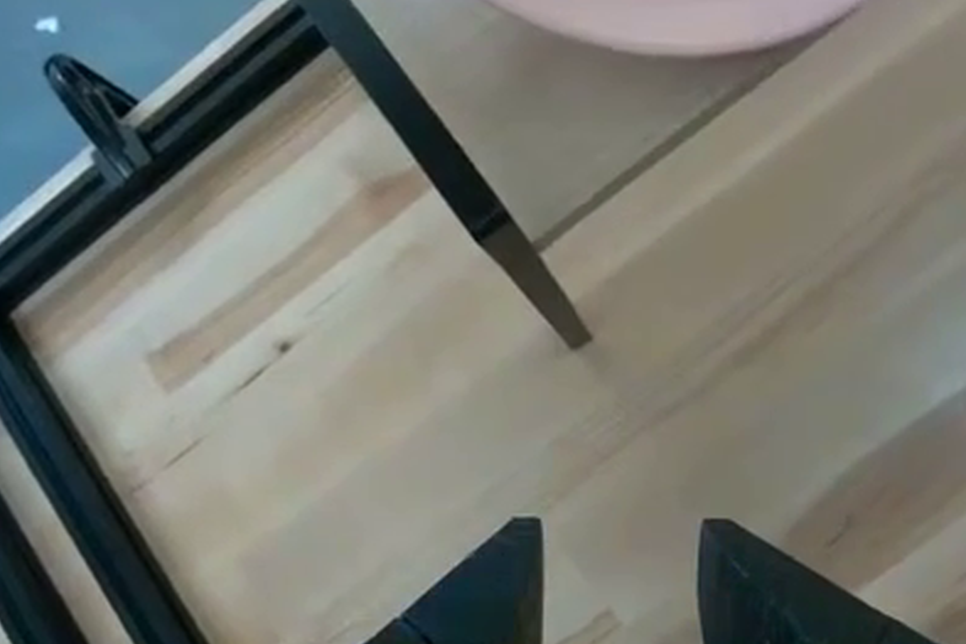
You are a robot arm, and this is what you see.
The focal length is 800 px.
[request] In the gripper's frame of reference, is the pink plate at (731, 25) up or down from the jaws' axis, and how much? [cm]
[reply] 8.1 centimeters up
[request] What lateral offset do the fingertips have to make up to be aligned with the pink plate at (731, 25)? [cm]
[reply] 3.5 centimeters to the right
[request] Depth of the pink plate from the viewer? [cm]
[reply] 20.9 centimeters
